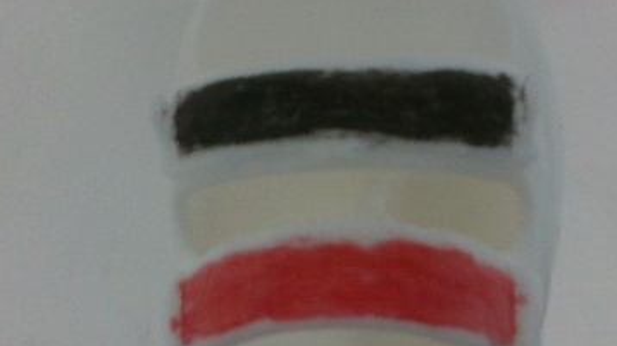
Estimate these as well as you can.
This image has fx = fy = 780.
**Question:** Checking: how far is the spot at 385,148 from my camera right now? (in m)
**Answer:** Close to 0.105 m.

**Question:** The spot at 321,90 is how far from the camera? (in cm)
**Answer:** The depth is 10.7 cm.

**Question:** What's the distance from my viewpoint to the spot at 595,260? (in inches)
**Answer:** It's 8.4 in away.

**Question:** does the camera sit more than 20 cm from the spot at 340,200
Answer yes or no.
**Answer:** no

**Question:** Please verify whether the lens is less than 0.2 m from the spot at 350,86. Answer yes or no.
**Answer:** yes

